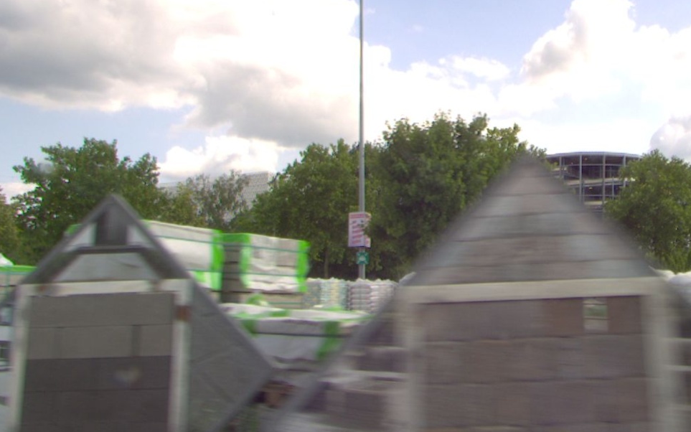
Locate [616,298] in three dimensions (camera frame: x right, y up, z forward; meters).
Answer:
(0.91, -0.26, 2.24)

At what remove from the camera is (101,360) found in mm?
3872

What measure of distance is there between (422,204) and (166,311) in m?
20.1

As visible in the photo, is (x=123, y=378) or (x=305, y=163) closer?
(x=123, y=378)

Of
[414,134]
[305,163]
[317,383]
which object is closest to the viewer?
[317,383]

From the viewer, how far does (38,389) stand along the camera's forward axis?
3.88 metres

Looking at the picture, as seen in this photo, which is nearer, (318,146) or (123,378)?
(123,378)

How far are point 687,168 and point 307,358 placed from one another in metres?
59.1

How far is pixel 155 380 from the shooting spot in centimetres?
375

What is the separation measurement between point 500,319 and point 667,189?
61026mm

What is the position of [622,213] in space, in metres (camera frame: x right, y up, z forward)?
(23.25, 0.35, 56.50)

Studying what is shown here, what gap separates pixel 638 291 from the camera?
7.26ft

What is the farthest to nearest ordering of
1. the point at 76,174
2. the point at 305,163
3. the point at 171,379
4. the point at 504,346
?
the point at 305,163, the point at 76,174, the point at 171,379, the point at 504,346

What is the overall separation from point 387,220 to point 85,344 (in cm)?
1973

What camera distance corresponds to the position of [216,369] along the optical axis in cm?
371

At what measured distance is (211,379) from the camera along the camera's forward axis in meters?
3.71

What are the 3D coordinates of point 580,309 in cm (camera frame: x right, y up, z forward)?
(79, -30, 226)

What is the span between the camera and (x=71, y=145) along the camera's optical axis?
50.5m

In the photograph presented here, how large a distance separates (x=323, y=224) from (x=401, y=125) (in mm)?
28114

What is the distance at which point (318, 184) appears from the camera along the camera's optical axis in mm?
50316

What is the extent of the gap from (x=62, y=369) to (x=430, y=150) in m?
19.1

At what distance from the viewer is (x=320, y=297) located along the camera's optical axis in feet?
68.7

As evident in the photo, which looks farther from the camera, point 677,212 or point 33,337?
point 677,212
